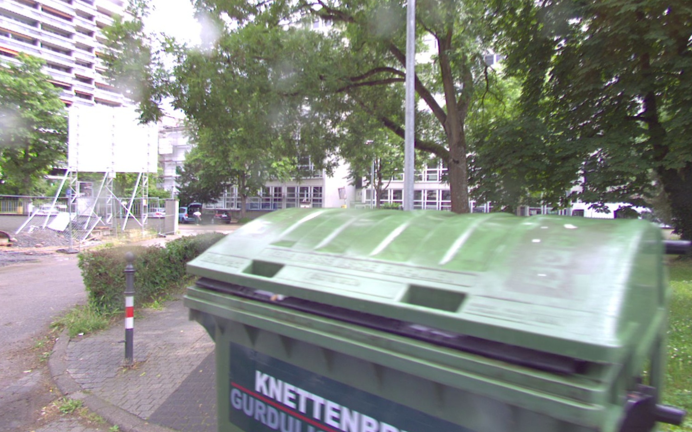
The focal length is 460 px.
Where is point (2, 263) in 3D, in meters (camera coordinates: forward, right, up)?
(13.66, -11.84, -1.49)

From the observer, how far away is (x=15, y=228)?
24003mm

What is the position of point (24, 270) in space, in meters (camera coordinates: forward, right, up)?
(11.96, -9.70, -1.47)

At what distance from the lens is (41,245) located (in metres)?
17.2

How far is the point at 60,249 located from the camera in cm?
1757

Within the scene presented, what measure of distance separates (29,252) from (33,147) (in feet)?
45.7

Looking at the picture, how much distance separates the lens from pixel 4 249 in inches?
620

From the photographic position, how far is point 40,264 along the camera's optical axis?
13.6 meters

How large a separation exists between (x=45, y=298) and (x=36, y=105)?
86.4ft

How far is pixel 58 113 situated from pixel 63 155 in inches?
106

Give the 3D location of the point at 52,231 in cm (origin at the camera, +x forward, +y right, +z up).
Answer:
(2111, -1568, -72)

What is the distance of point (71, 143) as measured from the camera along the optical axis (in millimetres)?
27977

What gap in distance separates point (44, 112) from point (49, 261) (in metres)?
17.7

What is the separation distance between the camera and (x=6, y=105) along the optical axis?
27880 mm

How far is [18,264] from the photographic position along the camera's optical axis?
13182 mm

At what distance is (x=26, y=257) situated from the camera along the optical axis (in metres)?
14.0
